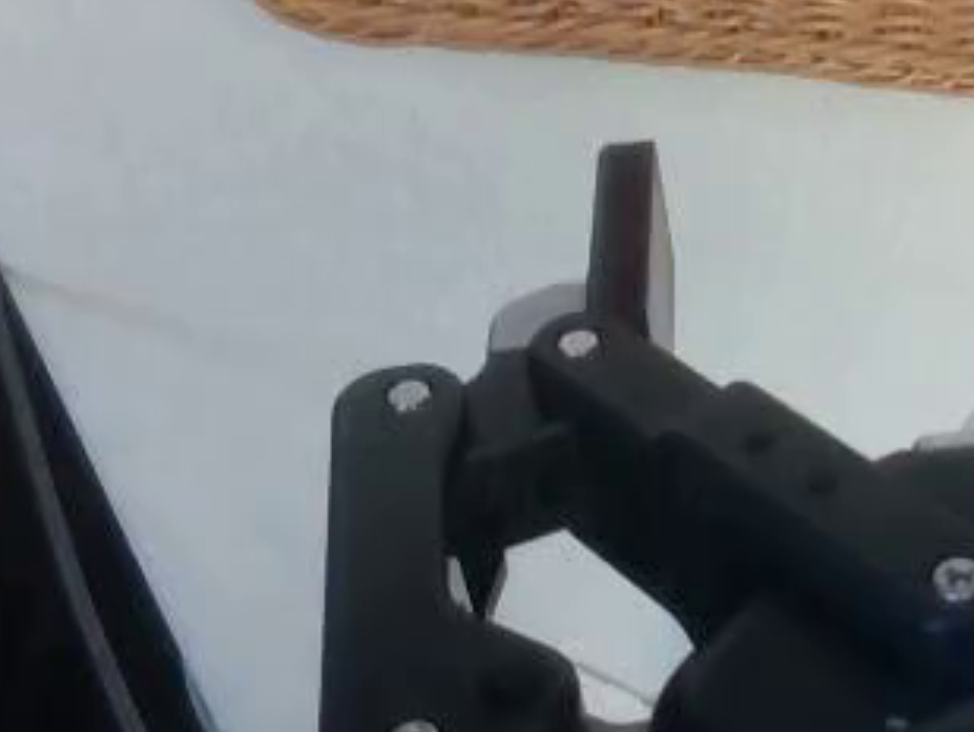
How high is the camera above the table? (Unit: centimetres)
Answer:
52.7 cm.
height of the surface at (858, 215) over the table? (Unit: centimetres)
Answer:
0.0 cm.
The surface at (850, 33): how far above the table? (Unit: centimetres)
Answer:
5.1 cm.
